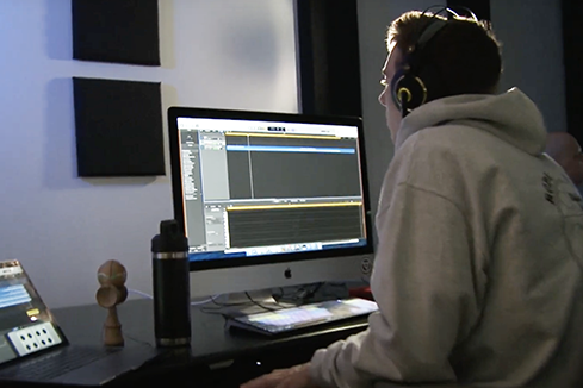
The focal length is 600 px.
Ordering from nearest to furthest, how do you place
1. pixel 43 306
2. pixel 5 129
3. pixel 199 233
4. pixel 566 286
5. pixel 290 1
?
pixel 566 286 → pixel 43 306 → pixel 199 233 → pixel 5 129 → pixel 290 1

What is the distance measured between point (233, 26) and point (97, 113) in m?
0.64

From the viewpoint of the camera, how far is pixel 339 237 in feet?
5.51

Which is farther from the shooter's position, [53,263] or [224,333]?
[53,263]

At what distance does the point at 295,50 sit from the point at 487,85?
4.36 feet

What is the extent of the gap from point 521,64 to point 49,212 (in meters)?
2.34

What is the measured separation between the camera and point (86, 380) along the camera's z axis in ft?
2.89

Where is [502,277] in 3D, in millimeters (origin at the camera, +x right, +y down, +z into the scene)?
(332, 133, 955)

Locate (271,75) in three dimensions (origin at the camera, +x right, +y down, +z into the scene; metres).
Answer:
(-0.08, -0.45, 2.31)

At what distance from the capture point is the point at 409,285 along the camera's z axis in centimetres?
92

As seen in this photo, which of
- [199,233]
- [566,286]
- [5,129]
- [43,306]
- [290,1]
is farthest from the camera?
[290,1]

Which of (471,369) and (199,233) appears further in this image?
(199,233)

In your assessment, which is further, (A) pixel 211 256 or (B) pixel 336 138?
(B) pixel 336 138

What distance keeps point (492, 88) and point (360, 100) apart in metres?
1.27

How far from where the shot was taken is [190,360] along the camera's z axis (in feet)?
3.37

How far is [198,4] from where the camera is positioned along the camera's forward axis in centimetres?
213

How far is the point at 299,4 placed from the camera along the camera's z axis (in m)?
2.38

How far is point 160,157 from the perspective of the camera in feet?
6.55

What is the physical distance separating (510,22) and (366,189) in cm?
175

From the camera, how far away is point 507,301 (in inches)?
37.3

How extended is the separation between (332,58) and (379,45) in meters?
0.29

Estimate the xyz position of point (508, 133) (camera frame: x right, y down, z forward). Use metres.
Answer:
(0.38, -0.11, 1.08)

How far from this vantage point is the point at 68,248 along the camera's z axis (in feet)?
5.92
